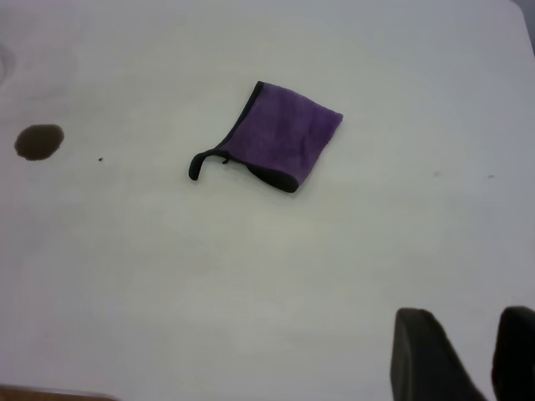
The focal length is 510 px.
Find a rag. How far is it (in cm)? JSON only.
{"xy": [281, 139], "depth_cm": 57.4}
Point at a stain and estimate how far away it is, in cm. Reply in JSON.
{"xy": [38, 142], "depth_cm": 56.8}
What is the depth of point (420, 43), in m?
0.660
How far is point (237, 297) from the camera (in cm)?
48.7
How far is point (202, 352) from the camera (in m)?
0.461
